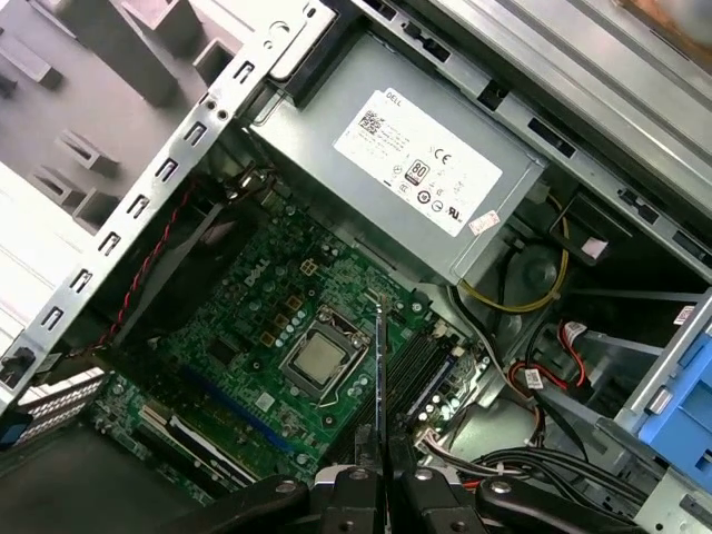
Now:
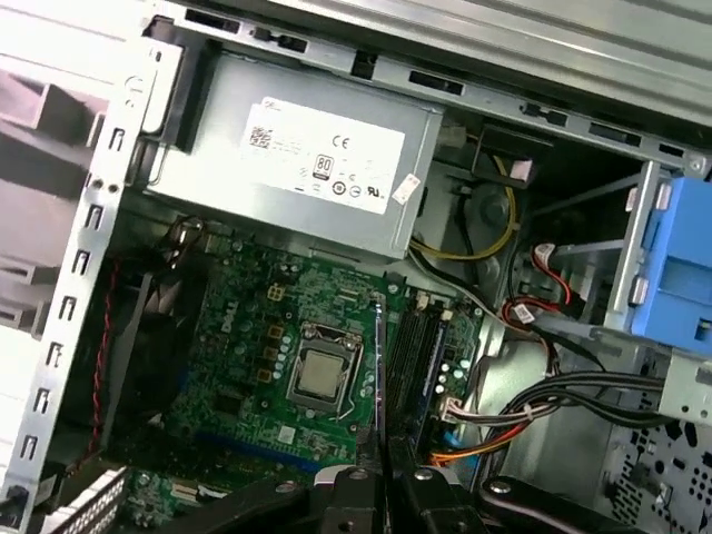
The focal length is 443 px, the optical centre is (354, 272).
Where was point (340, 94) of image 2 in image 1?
[460, 113]
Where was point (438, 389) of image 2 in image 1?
[421, 417]
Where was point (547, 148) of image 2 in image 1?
[625, 237]
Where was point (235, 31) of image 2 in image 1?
[389, 18]
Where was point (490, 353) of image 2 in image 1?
[481, 402]
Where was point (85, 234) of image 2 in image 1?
[180, 145]
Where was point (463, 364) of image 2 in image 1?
[453, 402]
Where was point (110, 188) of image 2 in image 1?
[219, 113]
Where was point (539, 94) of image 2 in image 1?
[642, 185]
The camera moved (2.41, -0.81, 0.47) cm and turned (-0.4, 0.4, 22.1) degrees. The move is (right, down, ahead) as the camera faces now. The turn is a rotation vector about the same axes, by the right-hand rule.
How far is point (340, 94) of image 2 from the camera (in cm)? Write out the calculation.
Match in image 1: (460, 113)
Lens distortion: small
With the camera's turn undone = (460, 113) rotated by (0.4, -0.4, -22.1) degrees = (389, 82)
Shift in x = 389 − 340 = 49 px
Pixels from centre = 389 − 354 = 35 px
Depth = (focal length × move right − pixels from centre × move ahead) ÷ shift = (443 × 2.41 − 35 × 0.47) ÷ 49 = (1067.63 − 16.45) ÷ 49 = 1051.18 ÷ 49 = 21.5 cm
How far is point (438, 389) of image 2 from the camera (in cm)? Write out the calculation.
Match in image 1: (421, 417)
Lens distortion: small
With the camera's turn undone = (421, 417) rotated by (0.4, -0.4, -22.1) degrees = (467, 378)
Shift in x = 467 − 438 = 29 px
Pixels from centre = 467 − 354 = 113 px
Depth = (focal length × move right − pixels from centre × move ahead) ÷ shift = (443 × 2.41 − 113 × 0.47) ÷ 29 = (1067.63 − 53.11) ÷ 29 = 1014.52 ÷ 29 = 35.0 cm
